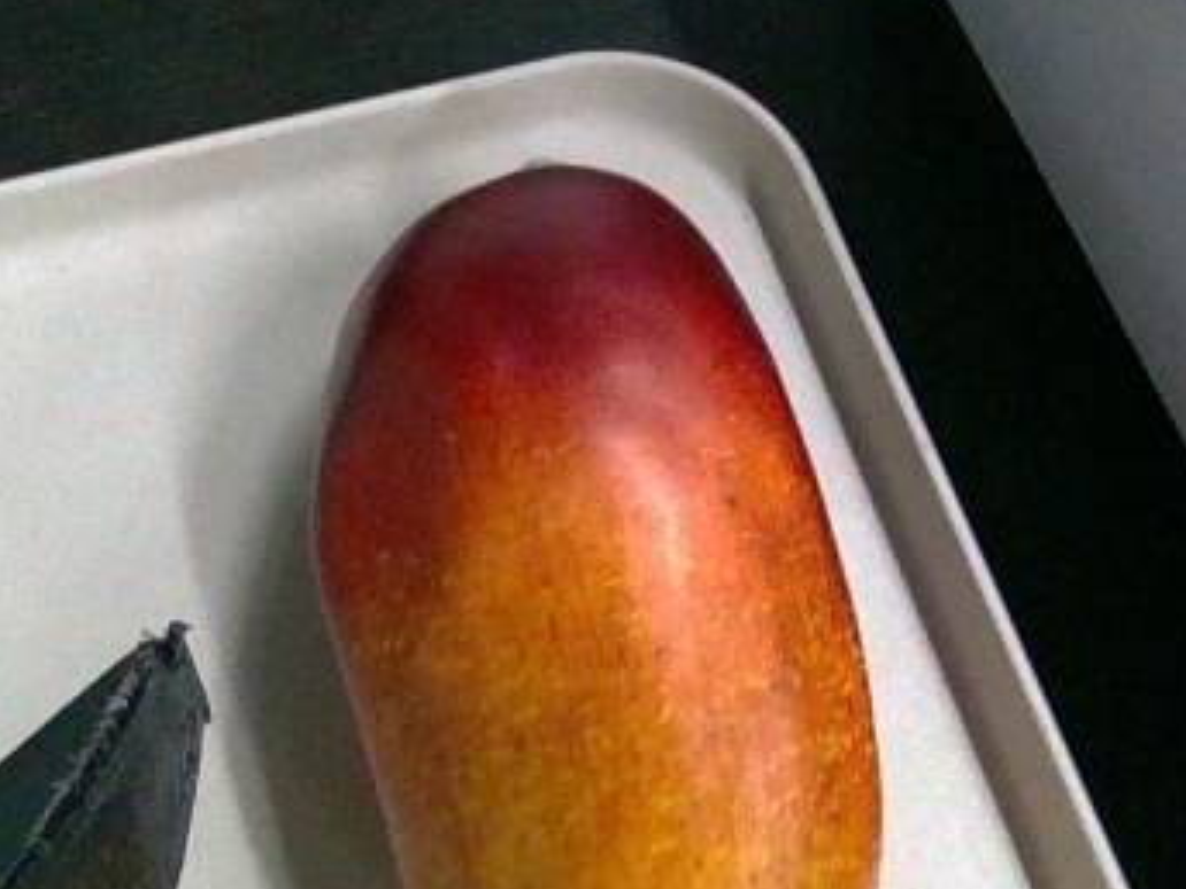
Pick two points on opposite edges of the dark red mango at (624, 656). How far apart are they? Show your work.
Physical size ≈ 5.5 cm
Edges: (359, 726), (849, 598)
Size in pixels = sqrt((849 - 359)^2 + (726 - 598)^2) = 506 px
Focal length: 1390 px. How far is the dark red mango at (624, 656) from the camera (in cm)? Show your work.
Distance from the camera = focal length * physical size / size in pixels = 1390 * 5.5 / 506 = 15.1 cm
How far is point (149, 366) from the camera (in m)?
0.21
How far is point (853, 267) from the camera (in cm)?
21.1
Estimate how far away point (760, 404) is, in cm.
15.9
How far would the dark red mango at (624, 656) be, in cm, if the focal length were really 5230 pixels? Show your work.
Distance from the camera = focal length * physical size / size in pixels = 5230 * 5.5 / 506 = 56.8 cm
